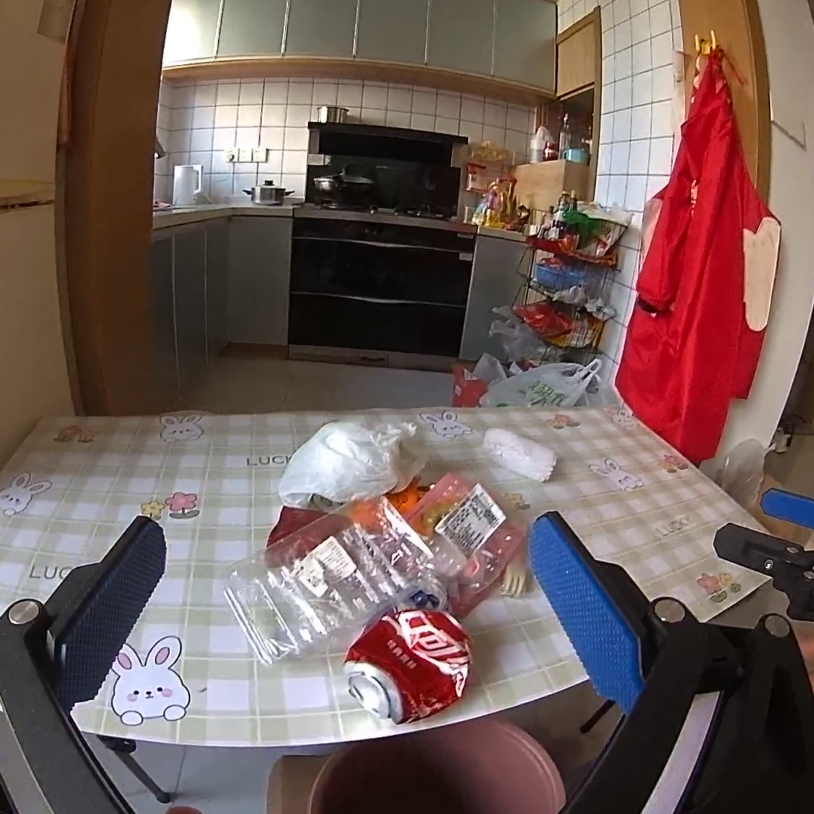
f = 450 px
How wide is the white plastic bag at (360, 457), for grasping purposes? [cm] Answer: My estimate is 8.9 cm.
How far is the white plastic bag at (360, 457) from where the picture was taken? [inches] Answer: Maybe 18.8 in.
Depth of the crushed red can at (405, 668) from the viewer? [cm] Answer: 31.6 cm.
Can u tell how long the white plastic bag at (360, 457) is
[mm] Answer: Maybe 166 mm.
